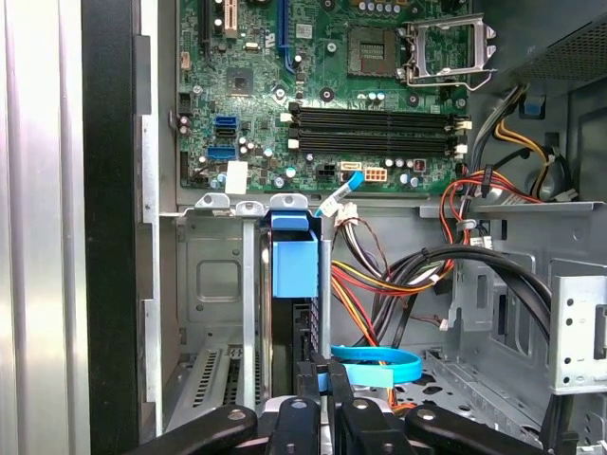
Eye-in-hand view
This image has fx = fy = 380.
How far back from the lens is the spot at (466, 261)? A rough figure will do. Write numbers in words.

Twenty-nine centimetres

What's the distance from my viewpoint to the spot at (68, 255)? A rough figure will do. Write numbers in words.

Thirty-one centimetres

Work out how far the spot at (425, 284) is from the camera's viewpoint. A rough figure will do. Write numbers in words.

Twenty-eight centimetres

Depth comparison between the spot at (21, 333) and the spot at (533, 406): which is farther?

The spot at (21, 333)

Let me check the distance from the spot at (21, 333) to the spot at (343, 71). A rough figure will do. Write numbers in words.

Thirty-four centimetres

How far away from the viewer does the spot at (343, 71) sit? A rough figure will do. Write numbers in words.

Thirty-one centimetres

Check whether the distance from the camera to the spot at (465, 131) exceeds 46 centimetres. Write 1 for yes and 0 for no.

0

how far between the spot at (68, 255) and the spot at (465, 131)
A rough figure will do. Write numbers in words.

Thirty-six centimetres

